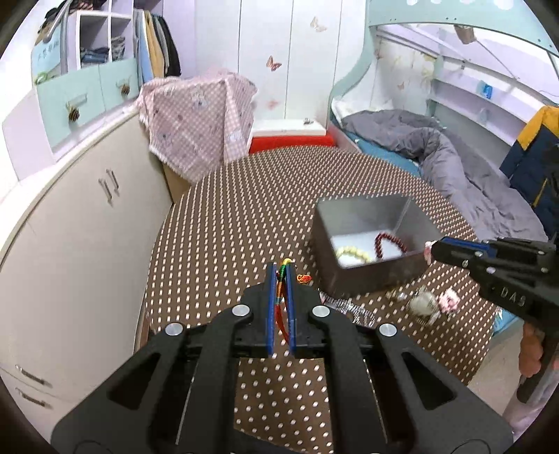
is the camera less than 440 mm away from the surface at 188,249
Yes
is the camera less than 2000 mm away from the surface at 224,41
Yes
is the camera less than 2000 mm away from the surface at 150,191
Yes
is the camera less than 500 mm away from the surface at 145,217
No
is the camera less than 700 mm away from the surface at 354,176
Yes
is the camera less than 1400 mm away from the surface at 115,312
Yes
